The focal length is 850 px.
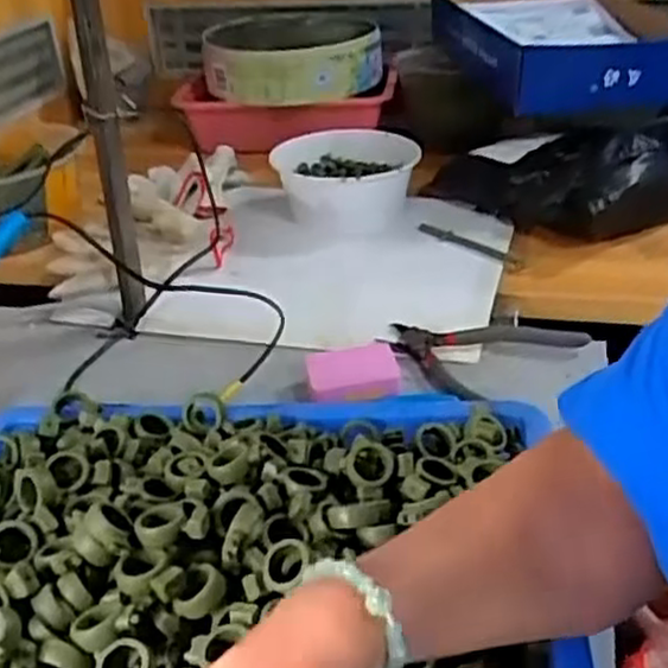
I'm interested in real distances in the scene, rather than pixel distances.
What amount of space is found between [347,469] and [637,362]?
184 millimetres

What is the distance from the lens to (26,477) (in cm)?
48.7

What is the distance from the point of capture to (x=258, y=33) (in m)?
1.491

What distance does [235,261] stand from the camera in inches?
36.01

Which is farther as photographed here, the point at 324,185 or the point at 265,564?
the point at 324,185

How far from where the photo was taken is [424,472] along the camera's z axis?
0.478 meters

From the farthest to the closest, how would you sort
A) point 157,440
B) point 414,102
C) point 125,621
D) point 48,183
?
1. point 414,102
2. point 48,183
3. point 157,440
4. point 125,621

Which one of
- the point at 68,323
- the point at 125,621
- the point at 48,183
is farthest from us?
the point at 48,183

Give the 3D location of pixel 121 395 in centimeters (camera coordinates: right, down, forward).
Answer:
(-19.0, 5.5, 76.3)

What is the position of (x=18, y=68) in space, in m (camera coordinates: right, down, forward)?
(-0.498, -0.420, 1.357)

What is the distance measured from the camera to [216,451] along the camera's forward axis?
1.649 ft

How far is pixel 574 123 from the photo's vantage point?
0.995 m

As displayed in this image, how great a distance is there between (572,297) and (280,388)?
309 mm

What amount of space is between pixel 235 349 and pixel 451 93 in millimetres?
516

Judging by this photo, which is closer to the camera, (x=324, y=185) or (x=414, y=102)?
(x=324, y=185)

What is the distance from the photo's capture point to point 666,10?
1.163 metres

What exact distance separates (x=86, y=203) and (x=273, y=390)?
455 mm

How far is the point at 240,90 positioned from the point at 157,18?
61.9 centimetres

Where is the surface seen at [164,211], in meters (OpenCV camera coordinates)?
(-0.194, -0.140, 0.975)

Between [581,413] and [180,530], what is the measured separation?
0.696 feet

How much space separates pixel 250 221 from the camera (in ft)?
3.401

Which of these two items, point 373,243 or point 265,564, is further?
point 373,243

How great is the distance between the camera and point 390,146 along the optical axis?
103.3cm
